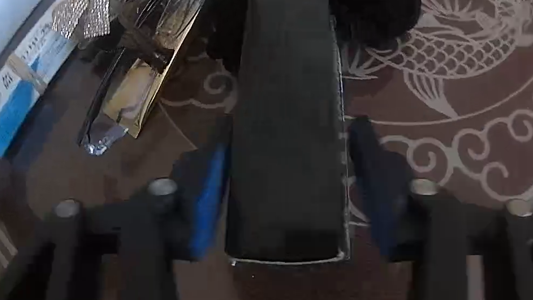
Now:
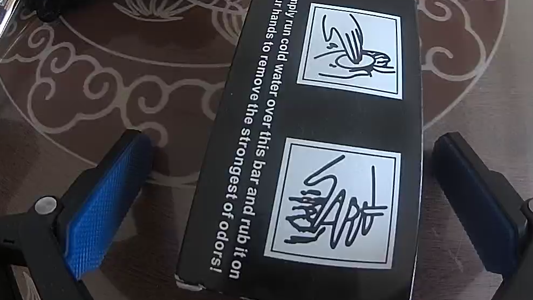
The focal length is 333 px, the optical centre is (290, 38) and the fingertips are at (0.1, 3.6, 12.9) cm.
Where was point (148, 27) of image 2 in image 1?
[344, 84]
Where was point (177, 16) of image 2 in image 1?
[372, 75]
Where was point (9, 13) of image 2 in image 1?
[175, 54]
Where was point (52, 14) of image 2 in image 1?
[238, 64]
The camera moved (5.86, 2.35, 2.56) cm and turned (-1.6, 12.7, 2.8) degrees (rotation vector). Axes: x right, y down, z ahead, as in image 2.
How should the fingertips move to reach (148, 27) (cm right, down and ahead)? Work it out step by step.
Match in image 1: (344, 84)
Lens distortion: too large to triangulate
Depth ≈ 14.7 cm
Right of the camera ≈ -6.7 cm
Down from the camera ≈ -0.5 cm
From the fingertips = (right, down, depth) − fingertips = (-6.7, -0.5, 14.7) − (0.1, 3.6, 12.9) = (-6.8, -4.1, 1.8) cm
Between the fingers? no
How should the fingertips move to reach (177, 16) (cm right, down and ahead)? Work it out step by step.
Match in image 1: (372, 75)
Lens distortion: small
Corrected for the turn = (372, 75) rotated by (1.6, -12.7, -2.8) degrees = (298, 62)
Disparity in x = 298 − 177 = 121 px
Pixels from centre = 298 − 290 = 8 px
Depth = (focal length × move right − pixels from centre × move ahead) ÷ disparity = (333 × 5.86 − 8 × 2.56) ÷ 121 = (1951.38 − 20.48) ÷ 121 = 1930.9 ÷ 121 = 16.0 cm
Right of the camera ≈ -5.7 cm
Down from the camera ≈ -1.1 cm
From the fingertips = (right, down, depth) − fingertips = (-5.7, -1.1, 16.0) − (0.1, 3.6, 12.9) = (-5.8, -4.7, 3.1) cm
Between the fingers? no
